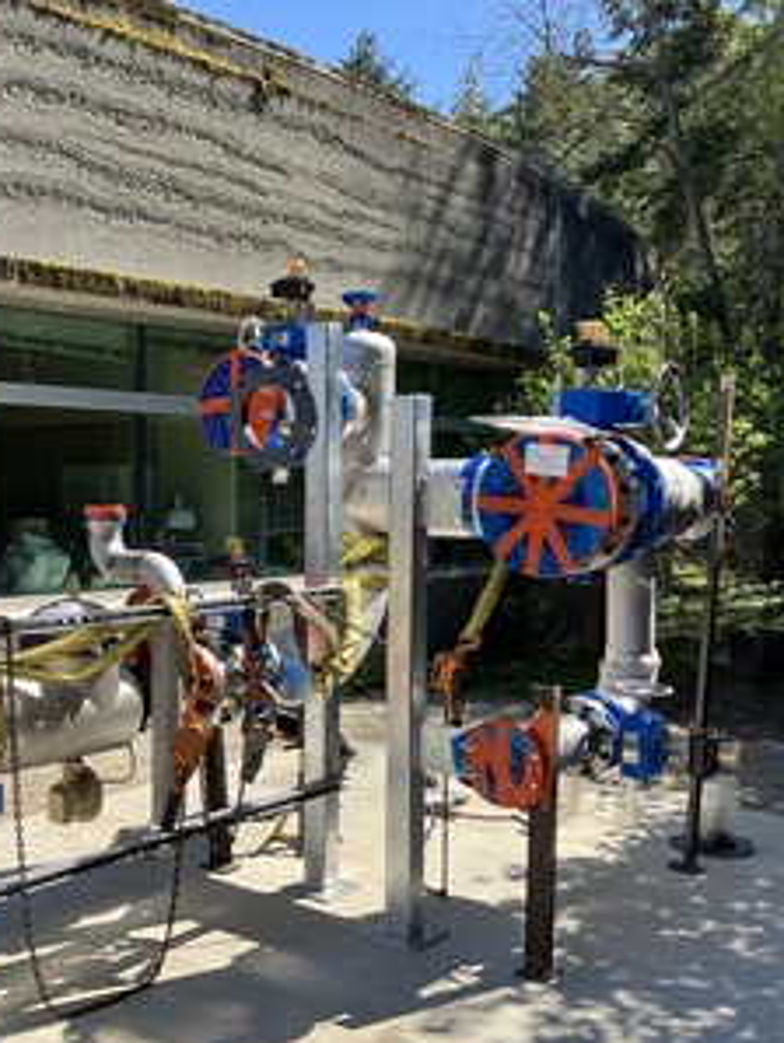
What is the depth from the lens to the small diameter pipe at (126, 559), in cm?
450.0
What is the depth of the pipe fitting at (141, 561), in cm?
450.0
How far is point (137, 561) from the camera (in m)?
4.43
